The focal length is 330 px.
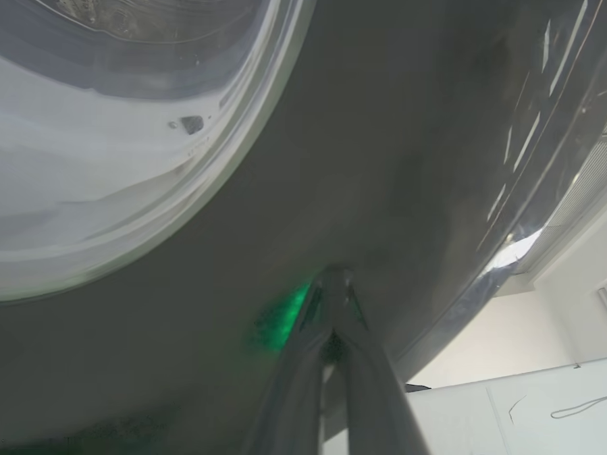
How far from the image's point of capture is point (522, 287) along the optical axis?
203.9 cm

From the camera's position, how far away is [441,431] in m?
1.066

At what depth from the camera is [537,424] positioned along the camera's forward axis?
3.353ft

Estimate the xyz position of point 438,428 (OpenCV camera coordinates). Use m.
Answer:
(0.456, 0.683, 1.075)

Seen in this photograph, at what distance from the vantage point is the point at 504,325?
191.5 cm

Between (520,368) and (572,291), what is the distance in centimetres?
56.3

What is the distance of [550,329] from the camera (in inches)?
73.06

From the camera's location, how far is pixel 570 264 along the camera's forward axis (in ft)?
5.857

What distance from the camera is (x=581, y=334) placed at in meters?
1.763

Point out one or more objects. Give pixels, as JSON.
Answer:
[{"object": "glass window", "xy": [80, 141]}]

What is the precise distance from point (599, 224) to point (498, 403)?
1.226 meters

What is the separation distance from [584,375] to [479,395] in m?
0.401

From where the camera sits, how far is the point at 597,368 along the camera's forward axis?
1.078 meters

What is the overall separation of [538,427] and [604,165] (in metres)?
1.234

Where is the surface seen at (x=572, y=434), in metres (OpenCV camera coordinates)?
(0.894, 0.695, 0.986)
